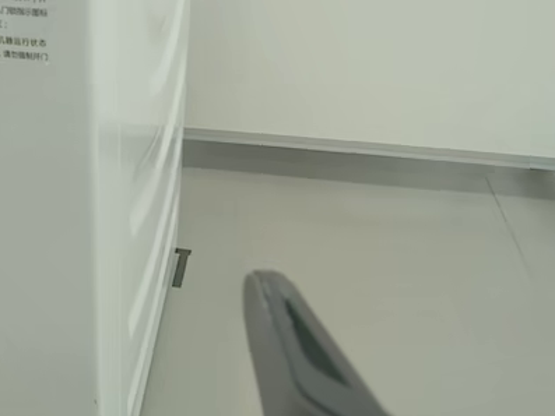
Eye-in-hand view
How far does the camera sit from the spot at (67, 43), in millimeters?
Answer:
It's about 306 mm away.
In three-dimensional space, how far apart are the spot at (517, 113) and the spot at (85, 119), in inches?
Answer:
35.9 in or so.
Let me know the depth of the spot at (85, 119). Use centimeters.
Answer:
I'd estimate 32.4 cm.
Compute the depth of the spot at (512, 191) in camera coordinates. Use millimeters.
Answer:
Around 1250 mm.
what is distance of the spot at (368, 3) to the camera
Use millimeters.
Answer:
1043 mm or so.
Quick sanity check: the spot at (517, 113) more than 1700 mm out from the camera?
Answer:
no
